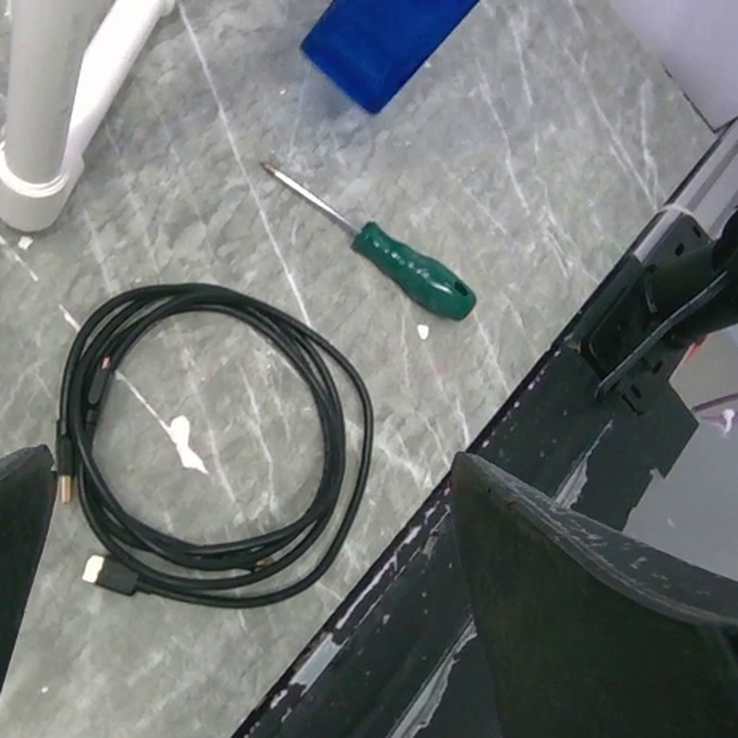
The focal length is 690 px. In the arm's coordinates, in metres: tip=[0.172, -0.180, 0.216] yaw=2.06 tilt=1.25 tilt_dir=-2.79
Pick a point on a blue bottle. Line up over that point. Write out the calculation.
Blue bottle: pixel (371, 40)
Spot straight below the gripper: (102, 546)
Gap right in the image ≈ 0.117 m
Gap up in the image ≈ 0.289 m
Image right, in the arm's axes = (cos(yaw), sin(yaw)) = (cos(2.06), sin(2.06)) = (-0.470, 0.883)
Image up, in the arm's axes = (-sin(yaw), cos(yaw)) = (-0.883, -0.470)
Move = gap right * image right + gap up * image up = 0.117 * (-0.470, 0.883) + 0.289 * (-0.883, -0.470) = (-0.310, -0.033) m
New position = tip + move = (0.172, -0.180) + (-0.310, -0.033) = (-0.138, -0.213) m
Length of the move = sqrt((-0.310)^2 + (-0.033)^2) = 0.312 m
Lined up to begin with (within 0.02 m)? 0.312 >= 0.02, so no
